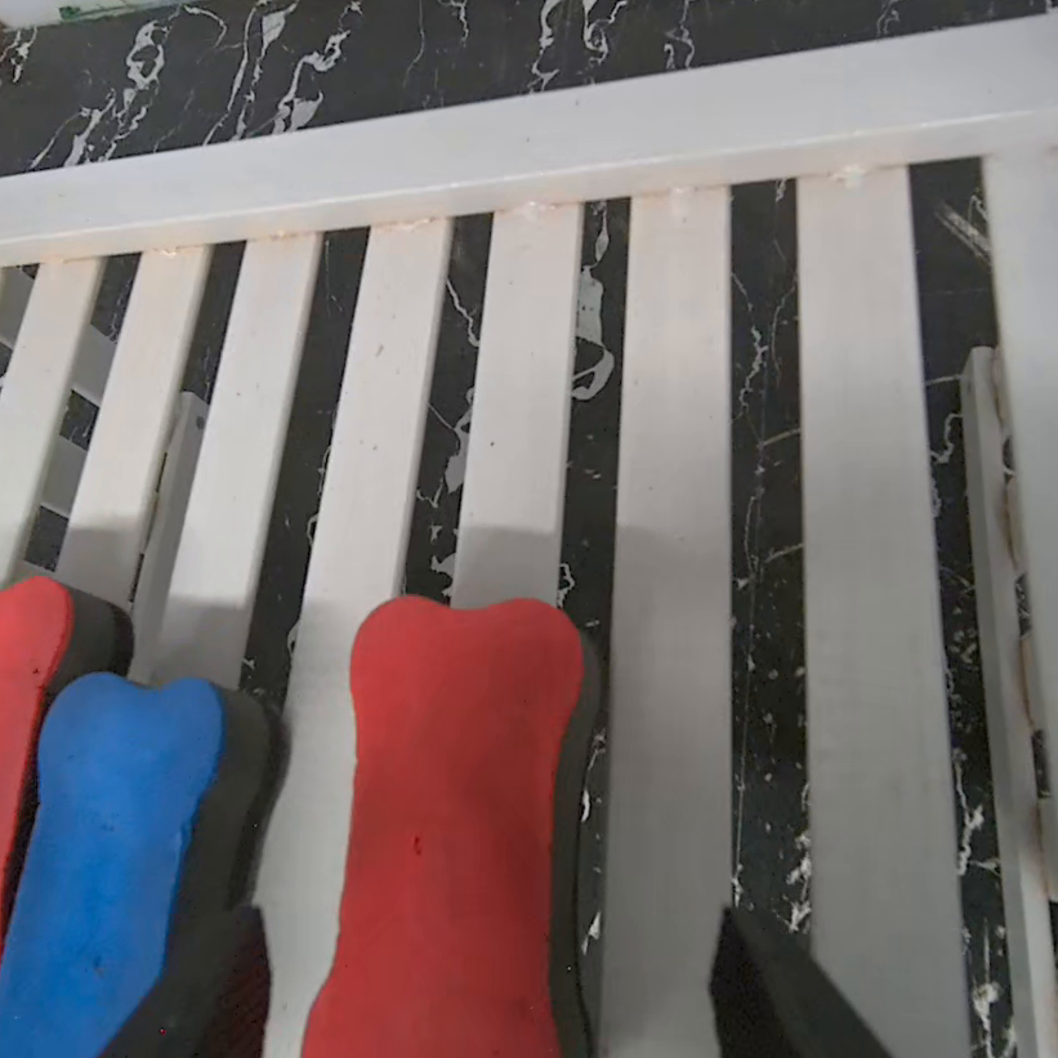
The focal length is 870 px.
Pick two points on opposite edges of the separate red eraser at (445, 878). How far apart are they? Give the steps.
Real size ≈ 3.3 cm
Edge pixels: (346, 866), (571, 895)
Size in pixels = √((571 - 346)² + (895 - 866)²) = 227 px
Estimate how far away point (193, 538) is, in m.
0.182
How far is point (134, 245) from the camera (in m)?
0.215
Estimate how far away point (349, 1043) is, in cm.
11.8
